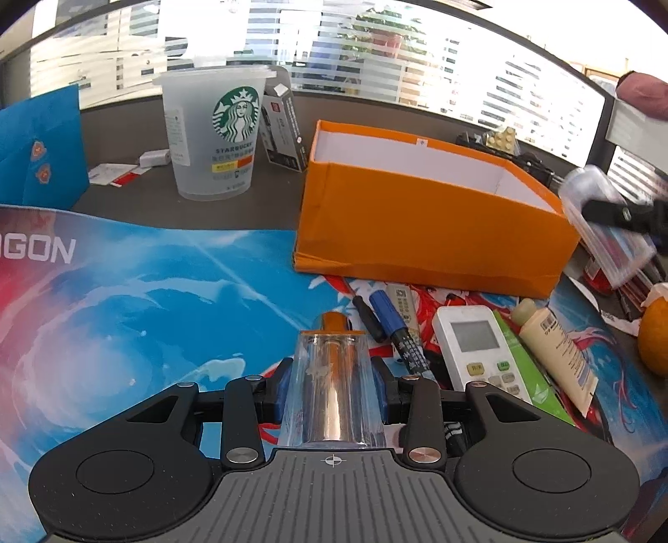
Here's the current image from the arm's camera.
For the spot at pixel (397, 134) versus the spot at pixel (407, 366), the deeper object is the spot at pixel (397, 134).
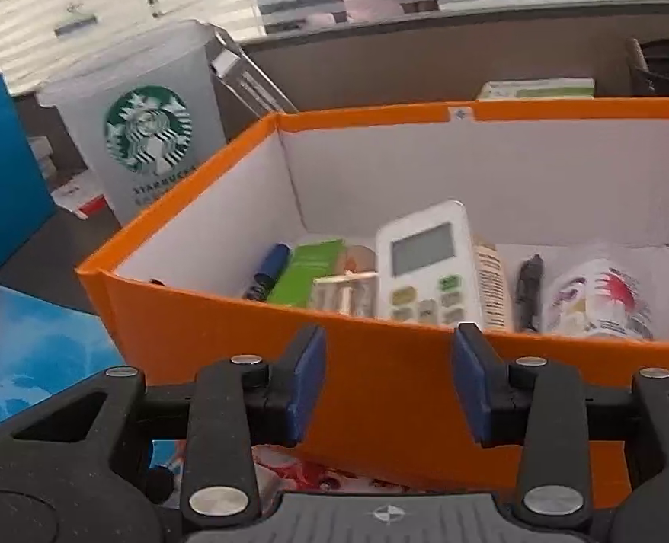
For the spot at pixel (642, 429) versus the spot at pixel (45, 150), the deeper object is the spot at pixel (45, 150).
